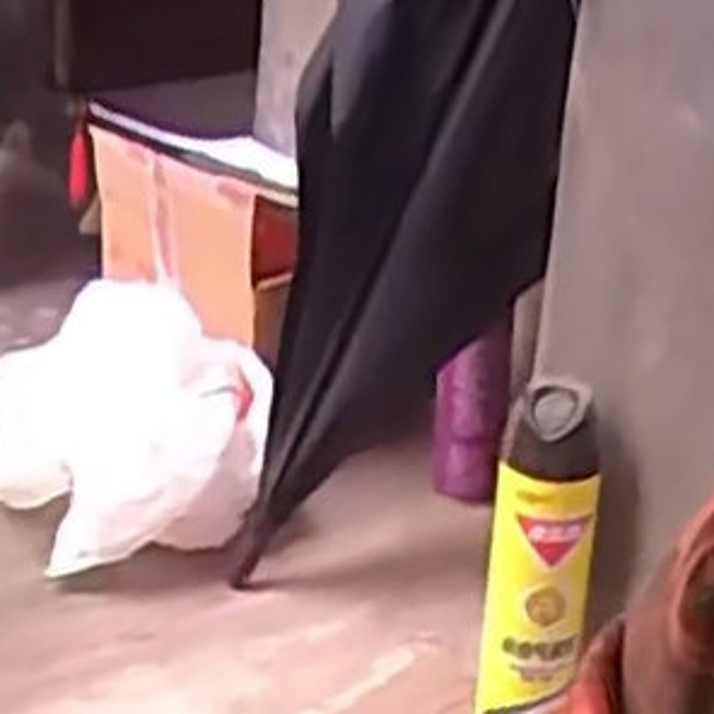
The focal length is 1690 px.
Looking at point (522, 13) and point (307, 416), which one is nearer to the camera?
point (522, 13)

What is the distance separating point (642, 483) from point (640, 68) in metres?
0.252

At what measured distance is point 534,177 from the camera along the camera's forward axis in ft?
4.035

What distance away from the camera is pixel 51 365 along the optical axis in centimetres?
138.2

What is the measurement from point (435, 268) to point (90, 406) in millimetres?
336

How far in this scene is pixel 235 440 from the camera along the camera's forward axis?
1.352 meters

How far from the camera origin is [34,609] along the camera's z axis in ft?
4.269

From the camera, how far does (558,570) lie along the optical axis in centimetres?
106.8

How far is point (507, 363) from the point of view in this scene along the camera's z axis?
1433 mm

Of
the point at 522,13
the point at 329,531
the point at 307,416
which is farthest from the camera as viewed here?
the point at 329,531

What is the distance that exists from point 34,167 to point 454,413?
2.668ft

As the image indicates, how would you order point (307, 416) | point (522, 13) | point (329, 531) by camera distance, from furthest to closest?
point (329, 531) > point (307, 416) > point (522, 13)

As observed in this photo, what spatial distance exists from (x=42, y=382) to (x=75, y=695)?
0.283 m

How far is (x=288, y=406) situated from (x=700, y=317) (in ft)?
1.304

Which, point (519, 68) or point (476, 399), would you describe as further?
point (476, 399)

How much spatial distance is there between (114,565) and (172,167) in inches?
12.81

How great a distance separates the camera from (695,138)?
0.972 meters

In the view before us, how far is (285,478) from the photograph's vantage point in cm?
130.7

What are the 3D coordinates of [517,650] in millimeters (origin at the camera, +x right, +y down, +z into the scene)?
(104, 190, 1089)

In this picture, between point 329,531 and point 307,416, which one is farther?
point 329,531

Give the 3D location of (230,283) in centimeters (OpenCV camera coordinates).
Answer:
(-10.9, -6.4, 146.8)

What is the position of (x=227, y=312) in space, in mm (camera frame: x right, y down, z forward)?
(-114, -39, 1495)

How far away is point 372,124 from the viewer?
117.1 centimetres
